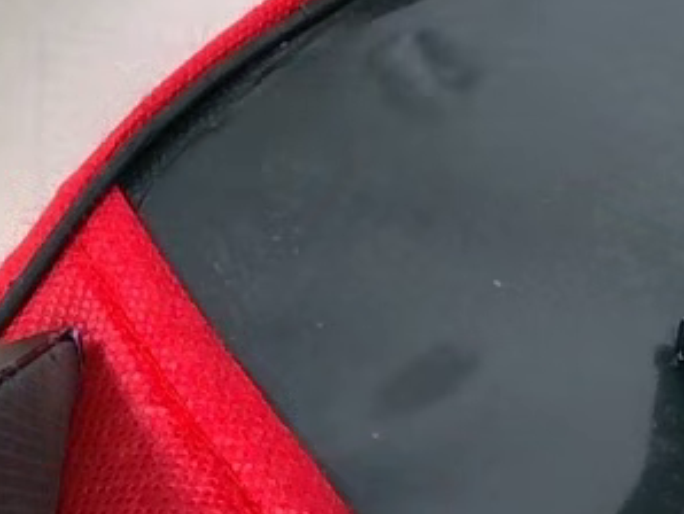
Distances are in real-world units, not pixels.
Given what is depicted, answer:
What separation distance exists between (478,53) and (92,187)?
0.187ft

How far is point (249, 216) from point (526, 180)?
3.6 centimetres

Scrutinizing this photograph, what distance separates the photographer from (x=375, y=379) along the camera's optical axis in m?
0.10

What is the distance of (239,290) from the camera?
4.32 inches

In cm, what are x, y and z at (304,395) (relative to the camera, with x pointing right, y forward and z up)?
(-0.4, 10.2, -1.6)

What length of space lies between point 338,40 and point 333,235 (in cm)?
3.3

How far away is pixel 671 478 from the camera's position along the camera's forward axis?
3.94 inches

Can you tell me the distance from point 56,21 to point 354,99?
2.31 inches

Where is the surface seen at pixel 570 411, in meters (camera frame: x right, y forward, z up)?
(0.026, 0.104, -0.018)

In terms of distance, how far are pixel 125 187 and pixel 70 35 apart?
48 mm

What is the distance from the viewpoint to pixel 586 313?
0.11 meters

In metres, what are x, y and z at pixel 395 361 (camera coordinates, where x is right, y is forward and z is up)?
(0.006, 0.106, -0.012)

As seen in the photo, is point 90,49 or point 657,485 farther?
point 90,49

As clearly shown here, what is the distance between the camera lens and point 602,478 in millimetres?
101

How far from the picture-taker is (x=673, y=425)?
0.338 ft

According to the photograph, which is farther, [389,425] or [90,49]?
[90,49]

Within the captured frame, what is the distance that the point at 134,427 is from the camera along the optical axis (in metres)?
0.10

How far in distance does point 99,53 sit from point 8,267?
0.05m

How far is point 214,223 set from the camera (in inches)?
4.49

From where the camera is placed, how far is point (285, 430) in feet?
0.32
